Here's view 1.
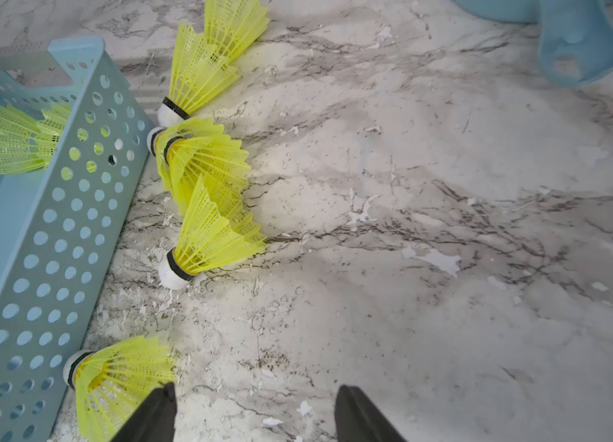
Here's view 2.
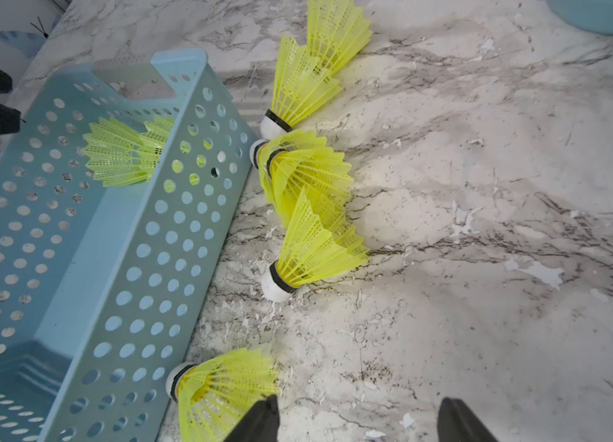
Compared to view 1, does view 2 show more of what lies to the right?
no
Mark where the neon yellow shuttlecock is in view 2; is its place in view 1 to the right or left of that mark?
left
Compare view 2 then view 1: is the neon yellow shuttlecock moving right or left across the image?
left
